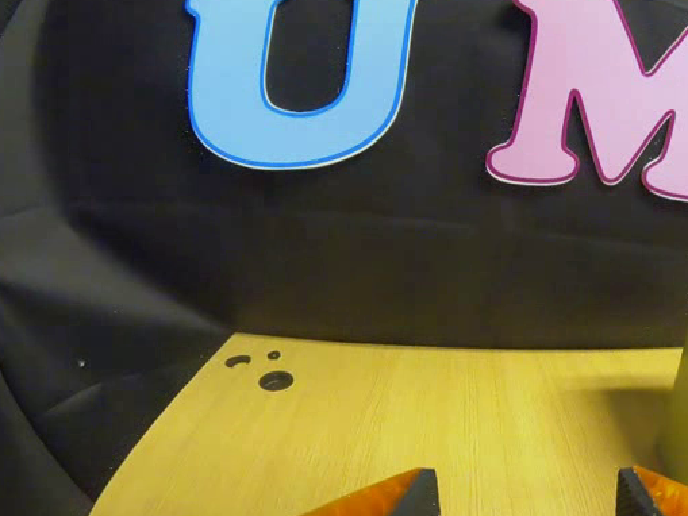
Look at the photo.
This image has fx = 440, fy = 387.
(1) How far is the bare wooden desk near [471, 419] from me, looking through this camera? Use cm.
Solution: about 48.2 centimeters
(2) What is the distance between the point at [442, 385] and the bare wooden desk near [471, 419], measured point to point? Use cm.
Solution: about 8.3 centimeters
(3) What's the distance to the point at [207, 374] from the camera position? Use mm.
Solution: about 646 millimeters
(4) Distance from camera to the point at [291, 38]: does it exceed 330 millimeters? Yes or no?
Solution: yes
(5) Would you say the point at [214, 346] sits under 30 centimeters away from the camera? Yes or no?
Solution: no
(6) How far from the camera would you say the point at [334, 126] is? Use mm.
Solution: about 498 millimeters
